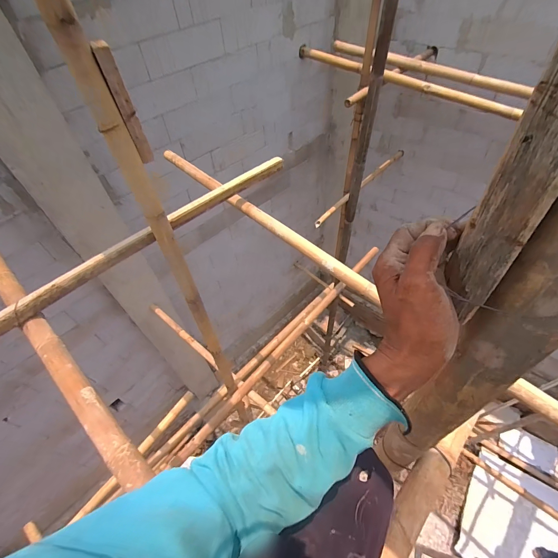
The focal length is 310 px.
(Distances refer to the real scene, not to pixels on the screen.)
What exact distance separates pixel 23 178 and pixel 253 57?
1.667 meters

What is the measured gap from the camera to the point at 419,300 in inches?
9.21

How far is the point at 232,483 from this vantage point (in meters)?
0.268

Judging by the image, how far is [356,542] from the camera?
0.366m

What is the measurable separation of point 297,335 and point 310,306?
1.000 feet

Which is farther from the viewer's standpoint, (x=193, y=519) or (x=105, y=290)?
(x=105, y=290)

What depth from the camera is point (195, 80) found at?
6.685 feet

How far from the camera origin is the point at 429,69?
2259mm

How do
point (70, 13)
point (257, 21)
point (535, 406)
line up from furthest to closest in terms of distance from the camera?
point (257, 21) > point (535, 406) > point (70, 13)

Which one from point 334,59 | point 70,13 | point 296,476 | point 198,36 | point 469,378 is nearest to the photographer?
point 296,476

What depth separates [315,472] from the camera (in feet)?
0.887

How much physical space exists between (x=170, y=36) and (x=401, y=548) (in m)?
2.392

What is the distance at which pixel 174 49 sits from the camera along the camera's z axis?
183.3cm

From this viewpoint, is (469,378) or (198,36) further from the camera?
(198,36)

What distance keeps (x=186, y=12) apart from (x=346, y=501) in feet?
7.727

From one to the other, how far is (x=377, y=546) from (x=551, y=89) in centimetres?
47.7

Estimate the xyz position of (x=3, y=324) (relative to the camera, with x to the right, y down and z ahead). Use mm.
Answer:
(-803, 131, 906)

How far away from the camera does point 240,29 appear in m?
2.043

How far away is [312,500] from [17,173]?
200.1 cm

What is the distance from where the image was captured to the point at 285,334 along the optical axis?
2.435 metres

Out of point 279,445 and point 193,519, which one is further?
point 279,445

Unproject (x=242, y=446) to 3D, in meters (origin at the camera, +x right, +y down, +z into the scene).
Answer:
(-0.034, 0.156, 0.290)

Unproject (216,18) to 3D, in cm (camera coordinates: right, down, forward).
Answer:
(-38.3, -159.6, 190.6)
